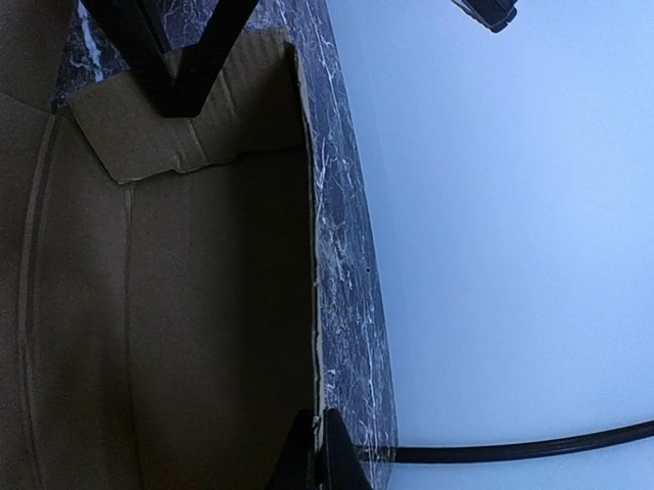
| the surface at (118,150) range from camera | 5 inches |
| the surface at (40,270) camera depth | 4 inches |
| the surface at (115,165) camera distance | 5 inches |
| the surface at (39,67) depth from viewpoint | 4 inches |
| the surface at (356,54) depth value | 23 inches |
